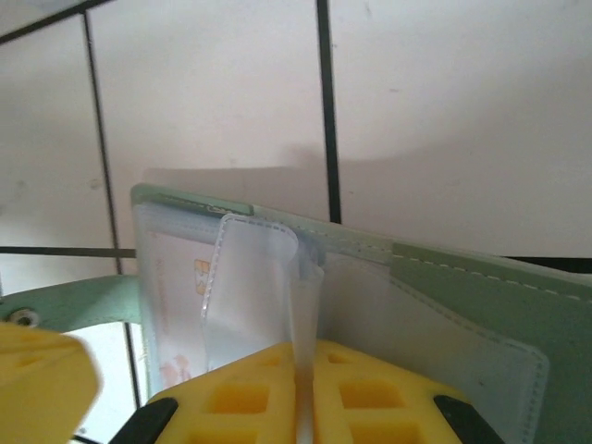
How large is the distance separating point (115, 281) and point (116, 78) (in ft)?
0.27

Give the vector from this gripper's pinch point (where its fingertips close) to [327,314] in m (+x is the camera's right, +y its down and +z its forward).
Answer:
(0.007, -0.010, 0.006)

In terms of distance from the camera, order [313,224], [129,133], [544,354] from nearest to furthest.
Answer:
[544,354] → [313,224] → [129,133]

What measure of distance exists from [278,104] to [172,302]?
7.9 centimetres

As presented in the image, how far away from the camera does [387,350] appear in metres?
0.09

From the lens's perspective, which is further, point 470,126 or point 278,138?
point 278,138

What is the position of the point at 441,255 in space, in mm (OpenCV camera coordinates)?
(35, 7, 87)

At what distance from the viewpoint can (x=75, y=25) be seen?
147 millimetres

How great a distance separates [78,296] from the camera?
14.2 centimetres

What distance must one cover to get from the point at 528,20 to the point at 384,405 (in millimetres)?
92

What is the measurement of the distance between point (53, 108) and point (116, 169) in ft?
0.15

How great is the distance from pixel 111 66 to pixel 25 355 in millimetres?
109

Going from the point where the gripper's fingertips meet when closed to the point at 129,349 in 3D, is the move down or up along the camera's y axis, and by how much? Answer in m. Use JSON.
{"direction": "down", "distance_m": 0.021}

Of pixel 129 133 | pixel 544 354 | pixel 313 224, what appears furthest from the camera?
pixel 129 133

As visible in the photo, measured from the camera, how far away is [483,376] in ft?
0.29

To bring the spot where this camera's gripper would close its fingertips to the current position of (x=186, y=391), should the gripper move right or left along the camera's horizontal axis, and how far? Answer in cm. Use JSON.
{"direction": "left", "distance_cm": 2.2}

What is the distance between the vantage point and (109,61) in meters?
0.14

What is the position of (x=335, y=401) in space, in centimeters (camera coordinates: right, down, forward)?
(0.7, 3.0, 6.2)

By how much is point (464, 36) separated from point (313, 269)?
0.231ft

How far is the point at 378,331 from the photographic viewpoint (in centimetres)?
9.3

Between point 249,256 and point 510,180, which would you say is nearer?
point 510,180

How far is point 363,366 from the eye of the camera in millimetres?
74

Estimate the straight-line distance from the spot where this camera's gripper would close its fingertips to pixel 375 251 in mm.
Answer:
33

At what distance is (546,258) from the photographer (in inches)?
3.54

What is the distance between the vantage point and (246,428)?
57 mm

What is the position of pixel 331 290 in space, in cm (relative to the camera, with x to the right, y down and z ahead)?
(1.0, 1.8, 9.9)
